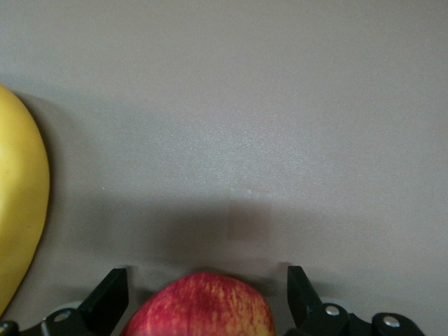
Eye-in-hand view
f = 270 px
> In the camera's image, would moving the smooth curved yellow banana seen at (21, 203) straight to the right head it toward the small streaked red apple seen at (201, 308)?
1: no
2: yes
2
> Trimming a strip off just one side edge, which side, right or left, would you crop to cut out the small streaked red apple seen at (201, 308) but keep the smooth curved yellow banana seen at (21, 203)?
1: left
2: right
2
